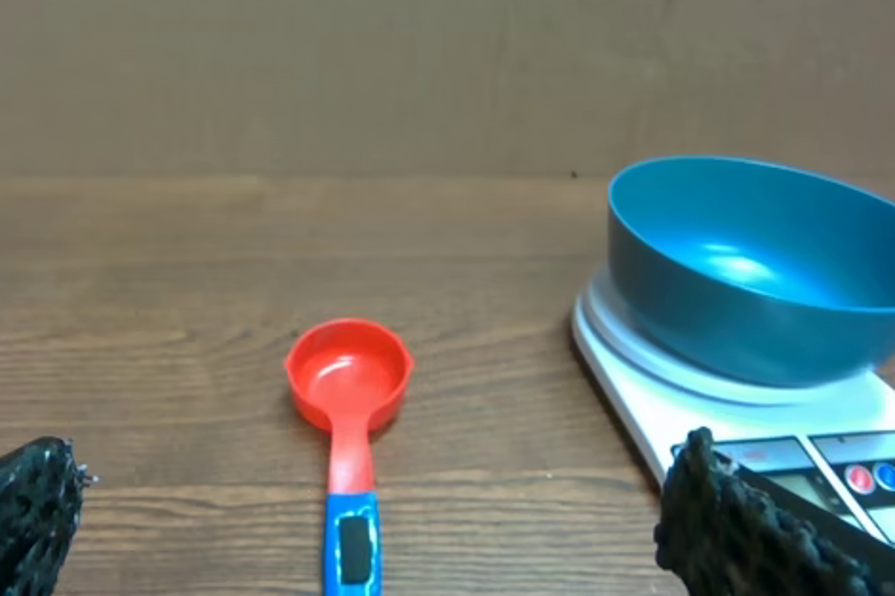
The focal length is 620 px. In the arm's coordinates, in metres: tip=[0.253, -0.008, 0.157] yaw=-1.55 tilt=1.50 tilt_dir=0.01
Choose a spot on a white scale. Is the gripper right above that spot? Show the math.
White scale: at (838, 440)
Where the gripper would land: below the image
Error right in the image: about 0.233 m
Error up in the image: about 0.149 m
Image right, in the arm's axes = (cos(yaw), sin(yaw)) = (cos(-1.55), sin(-1.55)) = (0.021, -1.000)
Image up, in the arm's axes = (-sin(yaw), cos(yaw)) = (1.000, 0.021)
Move = error right * image right + error up * image up = 0.233 * (0.021, -1.000) + 0.149 * (1.000, 0.021) = (0.154, -0.230) m
New position = tip + move = (0.253, -0.008) + (0.154, -0.230) = (0.407, -0.238) m
Length of the move = sqrt(0.154^2 + (-0.230)^2) = 0.277 m
Lined up (within 0.02 m)? 0.277 >= 0.02, so no
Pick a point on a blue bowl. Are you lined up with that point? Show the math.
Blue bowl: at (783, 275)
Where the gripper would land: below the image
Error right in the image: about 0.261 m
Error up in the image: about 0.263 m
Image right, in the arm's axes = (cos(yaw), sin(yaw)) = (cos(-1.55), sin(-1.55)) = (0.021, -1.000)
Image up, in the arm's axes = (-sin(yaw), cos(yaw)) = (1.000, 0.021)
Move = error right * image right + error up * image up = 0.261 * (0.021, -1.000) + 0.263 * (1.000, 0.021) = (0.268, -0.255) m
New position = tip + move = (0.253, -0.008) + (0.268, -0.255) = (0.521, -0.263) m
Length of the move = sqrt(0.268^2 + (-0.255)^2) = 0.370 m
Lined up (within 0.02 m)? 0.370 >= 0.02, so no
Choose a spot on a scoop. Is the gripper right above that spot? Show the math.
Scoop: at (347, 360)
Where the gripper would land: below the image
Error right in the image: about -0.012 m
Error up in the image: about 0.211 m
Image right, in the arm's axes = (cos(yaw), sin(yaw)) = (cos(-1.55), sin(-1.55)) = (0.021, -1.000)
Image up, in the arm's axes = (-sin(yaw), cos(yaw)) = (1.000, 0.021)
Move = error right * image right + error up * image up = -0.012 * (0.021, -1.000) + 0.211 * (1.000, 0.021) = (0.211, 0.016) m
New position = tip + move = (0.253, -0.008) + (0.211, 0.016) = (0.464, 0.008) m
Length of the move = sqrt(0.211^2 + 0.016^2) = 0.212 m
Lined up (within 0.02 m)? 0.212 >= 0.02, so no
